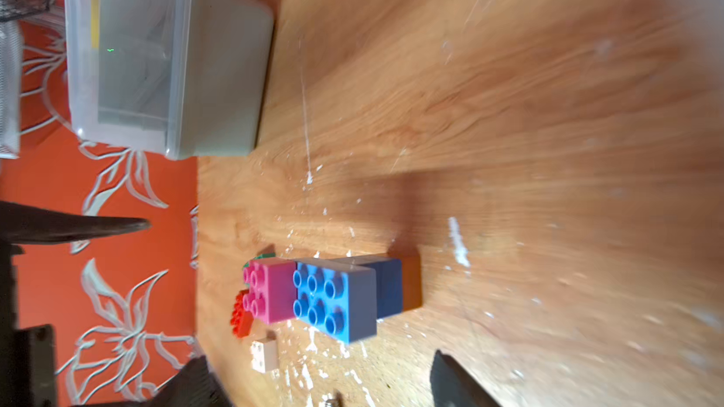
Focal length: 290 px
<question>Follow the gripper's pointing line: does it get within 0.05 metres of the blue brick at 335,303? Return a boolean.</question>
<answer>True</answer>
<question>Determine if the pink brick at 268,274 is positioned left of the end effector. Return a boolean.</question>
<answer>True</answer>
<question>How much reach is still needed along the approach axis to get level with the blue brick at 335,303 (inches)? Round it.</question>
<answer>2 inches.</answer>
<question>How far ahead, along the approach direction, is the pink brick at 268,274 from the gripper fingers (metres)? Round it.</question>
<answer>0.07 metres.</answer>
